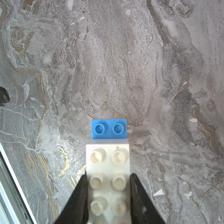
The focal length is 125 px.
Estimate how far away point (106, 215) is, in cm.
8.4
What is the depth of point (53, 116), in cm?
23.3
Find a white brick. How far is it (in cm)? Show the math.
Pixel: (107, 155)
Opposite edges: (88, 182), (129, 181)
Size in the image = sqrt((129 - 88)^2 + (182 - 181)^2) = 41 px
True size: about 2.9 cm
Distance from the camera = focal length * true size / size in the image = 125 * 2.9 / 41 = 8.8 cm
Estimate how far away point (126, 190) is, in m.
0.087
